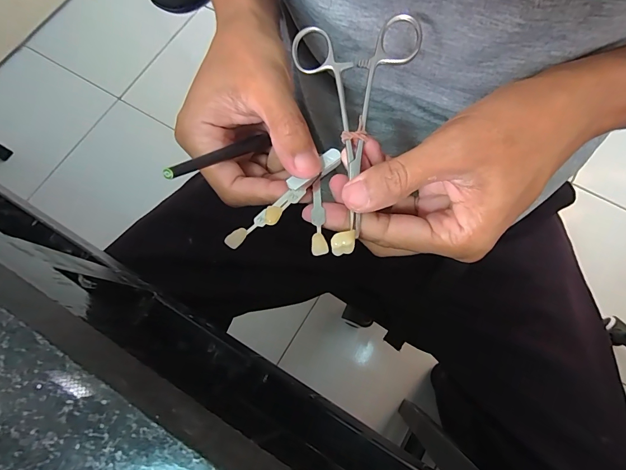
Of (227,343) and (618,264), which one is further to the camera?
(618,264)

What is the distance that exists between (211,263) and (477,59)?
322 millimetres

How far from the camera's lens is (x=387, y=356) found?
0.773m

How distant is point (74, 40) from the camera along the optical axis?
3.852ft

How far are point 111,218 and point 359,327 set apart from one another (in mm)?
885

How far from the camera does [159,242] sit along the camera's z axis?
407 millimetres

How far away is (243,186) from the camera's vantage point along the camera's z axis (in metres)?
0.194

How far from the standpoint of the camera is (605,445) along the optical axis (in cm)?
28.7

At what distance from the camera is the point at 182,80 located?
4.271 ft

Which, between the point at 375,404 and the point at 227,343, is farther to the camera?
the point at 375,404

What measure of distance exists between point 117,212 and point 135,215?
6.1 cm

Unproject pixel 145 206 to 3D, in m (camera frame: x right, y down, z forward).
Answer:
(-0.577, -0.099, 1.264)

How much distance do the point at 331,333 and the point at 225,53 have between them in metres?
0.681

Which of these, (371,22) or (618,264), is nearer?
(371,22)

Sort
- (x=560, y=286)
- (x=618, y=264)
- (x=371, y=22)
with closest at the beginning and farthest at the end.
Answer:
(x=371, y=22) → (x=560, y=286) → (x=618, y=264)

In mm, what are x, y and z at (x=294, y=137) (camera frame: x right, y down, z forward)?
(-9, -50, 182)

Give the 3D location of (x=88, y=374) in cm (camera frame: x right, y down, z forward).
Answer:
(-5.1, 3.2, 8.3)

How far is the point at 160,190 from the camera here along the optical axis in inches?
51.37

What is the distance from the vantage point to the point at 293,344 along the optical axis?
2.620 ft

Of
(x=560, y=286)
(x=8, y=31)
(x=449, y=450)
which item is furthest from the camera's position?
(x=8, y=31)

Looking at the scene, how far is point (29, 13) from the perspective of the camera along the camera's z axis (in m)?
1.138

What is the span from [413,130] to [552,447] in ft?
1.036

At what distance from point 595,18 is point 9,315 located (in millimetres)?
257
